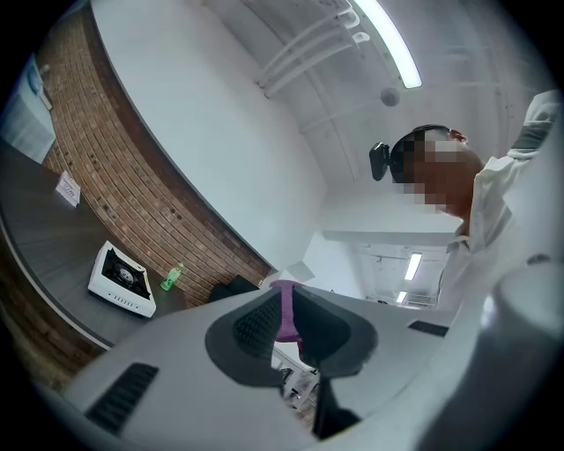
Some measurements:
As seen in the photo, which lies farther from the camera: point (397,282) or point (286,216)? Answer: point (397,282)
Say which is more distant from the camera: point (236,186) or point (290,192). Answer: point (290,192)
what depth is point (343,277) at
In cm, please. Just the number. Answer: 255
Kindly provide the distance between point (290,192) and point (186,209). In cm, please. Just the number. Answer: 111
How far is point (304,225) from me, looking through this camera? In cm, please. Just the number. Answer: 176
